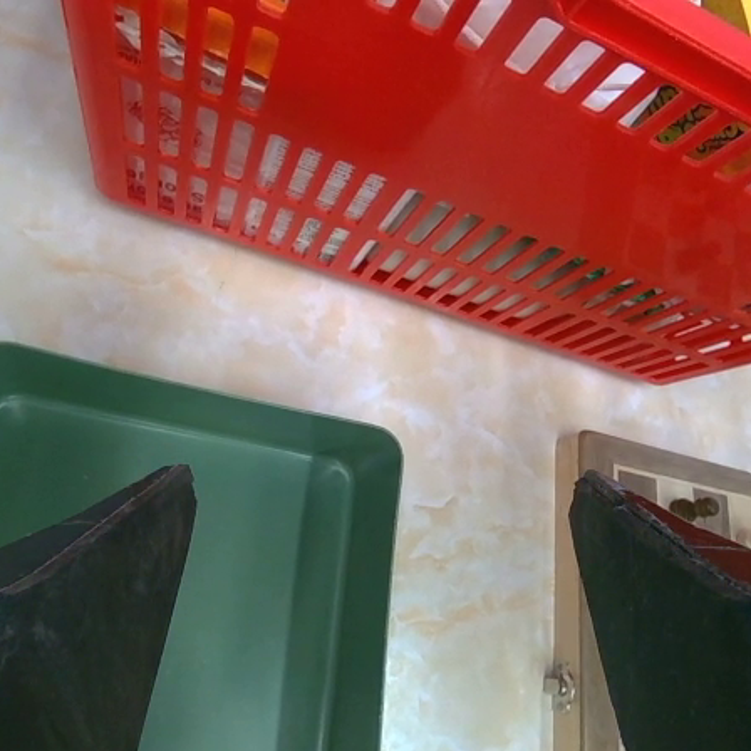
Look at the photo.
gripper approach offset of the red basket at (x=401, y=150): 16 cm
the green tray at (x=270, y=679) left/right of gripper: left
